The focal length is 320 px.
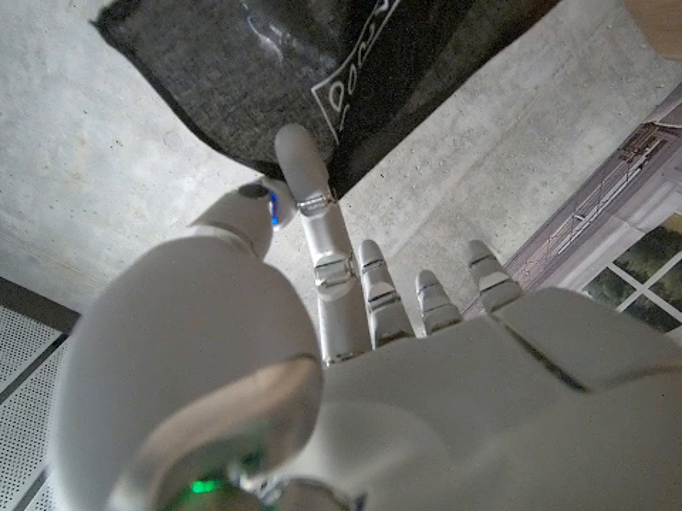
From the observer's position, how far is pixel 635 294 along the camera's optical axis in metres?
0.523

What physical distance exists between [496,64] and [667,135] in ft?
1.152

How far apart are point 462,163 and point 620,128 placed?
0.372 metres

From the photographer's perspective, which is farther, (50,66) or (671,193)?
(50,66)

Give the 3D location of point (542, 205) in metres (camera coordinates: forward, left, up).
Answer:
(0.843, -0.548, 0.126)

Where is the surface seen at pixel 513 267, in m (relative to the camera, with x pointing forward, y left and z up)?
(0.786, -0.440, -0.029)

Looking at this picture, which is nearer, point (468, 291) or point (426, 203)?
point (426, 203)

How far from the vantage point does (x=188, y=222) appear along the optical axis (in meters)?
0.926

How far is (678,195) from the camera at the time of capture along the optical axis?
1.780 ft

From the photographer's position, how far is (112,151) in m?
0.840

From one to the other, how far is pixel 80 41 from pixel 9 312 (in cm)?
79.9

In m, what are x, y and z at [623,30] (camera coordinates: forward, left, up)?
(0.657, -0.598, 0.438)

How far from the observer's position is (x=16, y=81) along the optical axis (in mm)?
773

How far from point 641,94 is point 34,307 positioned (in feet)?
5.836

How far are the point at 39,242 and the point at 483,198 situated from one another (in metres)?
1.295

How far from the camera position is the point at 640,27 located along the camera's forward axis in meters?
0.649

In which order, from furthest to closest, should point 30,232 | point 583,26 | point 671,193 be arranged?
1. point 30,232
2. point 583,26
3. point 671,193

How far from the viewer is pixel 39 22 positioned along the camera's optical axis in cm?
71.6

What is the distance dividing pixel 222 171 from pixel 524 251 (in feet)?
2.631

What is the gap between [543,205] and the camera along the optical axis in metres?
0.842

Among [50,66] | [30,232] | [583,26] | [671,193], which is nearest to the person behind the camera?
[671,193]

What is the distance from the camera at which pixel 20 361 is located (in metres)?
0.947

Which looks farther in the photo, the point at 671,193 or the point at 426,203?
the point at 426,203
